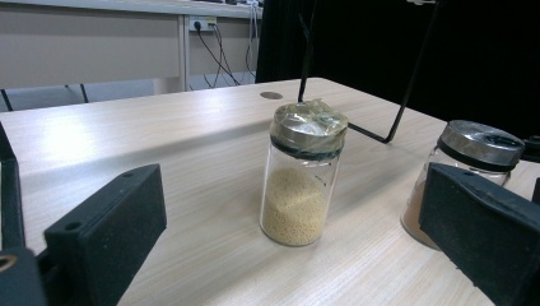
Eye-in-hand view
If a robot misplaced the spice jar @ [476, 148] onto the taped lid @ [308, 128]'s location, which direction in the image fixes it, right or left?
right

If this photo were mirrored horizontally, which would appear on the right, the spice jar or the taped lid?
the taped lid

